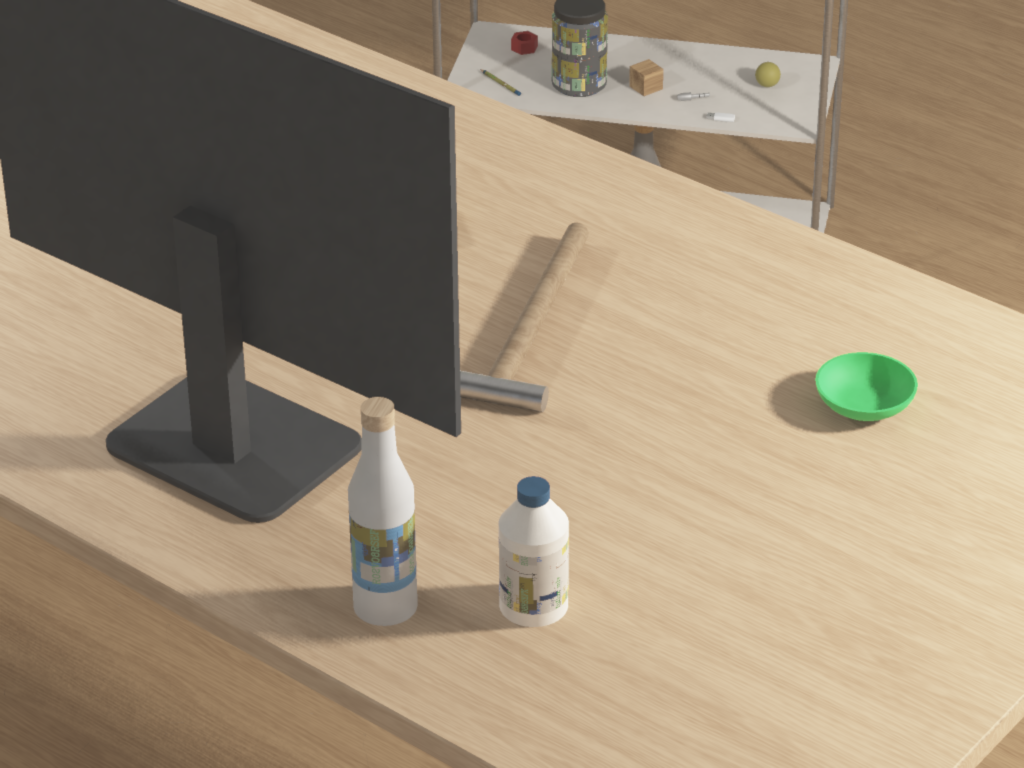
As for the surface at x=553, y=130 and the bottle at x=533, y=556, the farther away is the surface at x=553, y=130.
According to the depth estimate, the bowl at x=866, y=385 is 302 cm from the camera.
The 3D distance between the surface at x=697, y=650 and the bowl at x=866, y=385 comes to 45 cm.
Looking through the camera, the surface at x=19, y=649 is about 396 cm away.
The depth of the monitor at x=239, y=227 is 276 cm.
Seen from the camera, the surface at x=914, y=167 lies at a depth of 493 cm.
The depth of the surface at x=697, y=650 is 269 cm.
